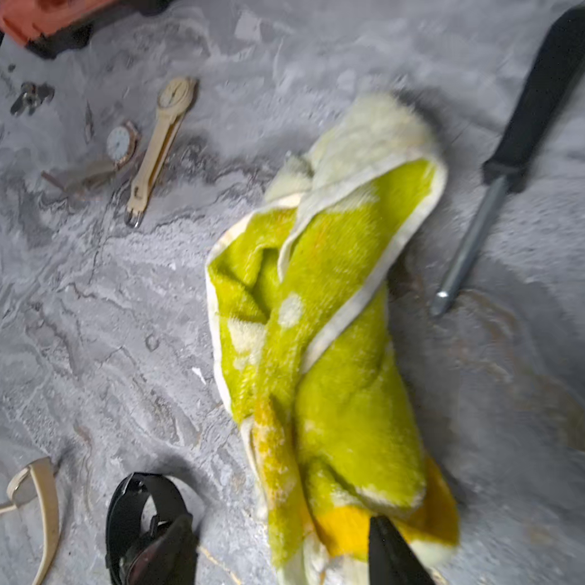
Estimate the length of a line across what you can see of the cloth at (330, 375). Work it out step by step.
Physical size ≈ 20.8 cm
Opposite edges: (323, 135), (337, 561)
Apparent size = √((337 − 323)² + (561 − 135)²) = 426 px
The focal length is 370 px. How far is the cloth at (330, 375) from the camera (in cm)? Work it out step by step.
Distance from the camera = focal length × physical size ÷ apparent size = 370 × 20.8 ÷ 426 = 18.1 cm
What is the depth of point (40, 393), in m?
0.33
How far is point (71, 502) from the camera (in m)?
0.28
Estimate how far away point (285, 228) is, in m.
0.20
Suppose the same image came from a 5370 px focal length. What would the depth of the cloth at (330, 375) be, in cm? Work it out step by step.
Distance from the camera = focal length × physical size ÷ apparent size = 5370 × 20.8 ÷ 426 = 262.2 cm
